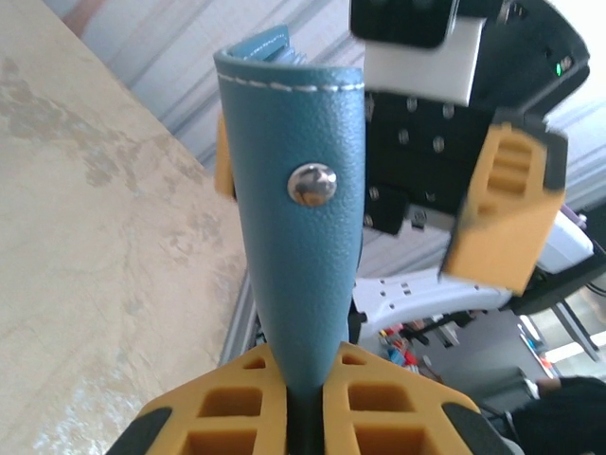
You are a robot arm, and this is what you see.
you need to point at the metal snap - up or down in your camera picture?
Answer: Up
By how much, and which way, is the metal snap off to the side of the gripper, in millimeters? Roughly is fine.
Answer: 1 millimetre right
